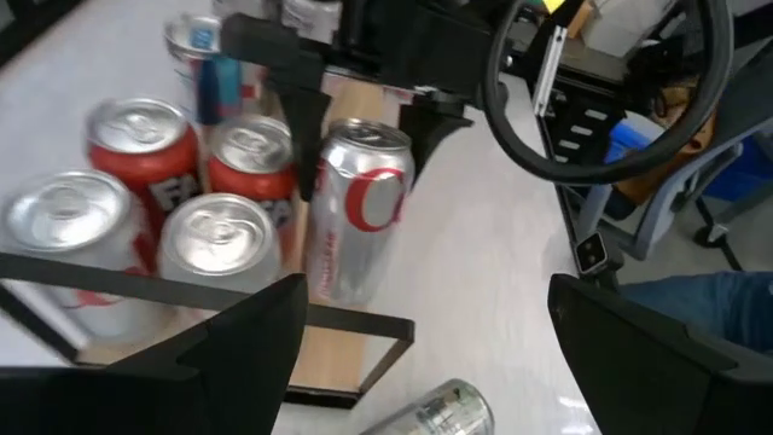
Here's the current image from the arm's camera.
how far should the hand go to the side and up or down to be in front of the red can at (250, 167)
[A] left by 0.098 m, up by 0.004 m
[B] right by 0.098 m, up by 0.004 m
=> A
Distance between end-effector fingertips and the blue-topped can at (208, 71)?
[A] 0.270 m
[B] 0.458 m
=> A
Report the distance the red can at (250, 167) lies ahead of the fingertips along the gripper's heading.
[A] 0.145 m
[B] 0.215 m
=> A
